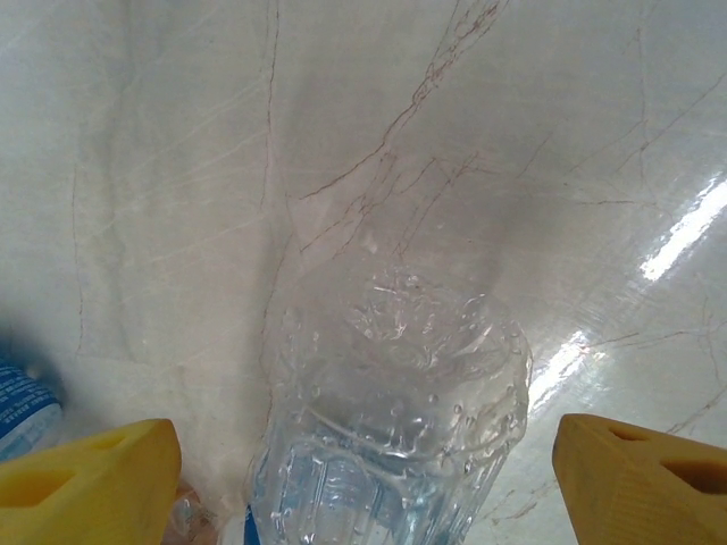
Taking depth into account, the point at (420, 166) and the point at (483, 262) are three centimetres apart.
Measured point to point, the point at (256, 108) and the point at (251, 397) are eleven centimetres apart.
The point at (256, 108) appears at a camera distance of twelve centimetres.
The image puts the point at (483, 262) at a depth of thirteen centimetres.
